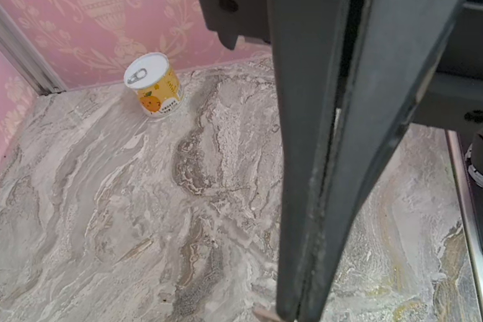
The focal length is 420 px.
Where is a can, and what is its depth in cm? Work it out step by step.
Position in the image: (152, 79)
Opposite edges: (139, 57), (168, 111)
Span in pixels = sqrt((168 - 139)^2 + (111 - 57)^2) = 61 px
True span ≈ 9.1 cm
Depth = focal length * true span / span in pixels = 420 * 9.1 / 61 = 62.7 cm
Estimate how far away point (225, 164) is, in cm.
58.5
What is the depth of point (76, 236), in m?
0.583
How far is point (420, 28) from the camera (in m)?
0.090
